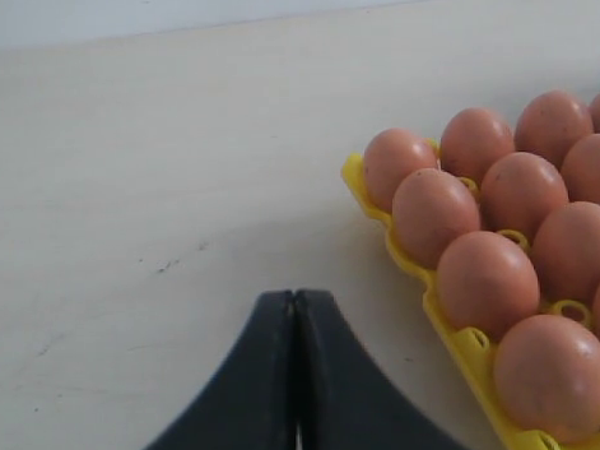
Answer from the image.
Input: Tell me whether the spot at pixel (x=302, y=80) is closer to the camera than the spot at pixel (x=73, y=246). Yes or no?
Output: No.
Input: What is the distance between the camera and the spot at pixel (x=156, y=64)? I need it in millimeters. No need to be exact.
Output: ~587 mm.
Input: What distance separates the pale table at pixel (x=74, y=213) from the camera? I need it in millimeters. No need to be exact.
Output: ~410 mm.
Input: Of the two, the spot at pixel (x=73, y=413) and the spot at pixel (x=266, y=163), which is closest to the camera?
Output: The spot at pixel (x=73, y=413).
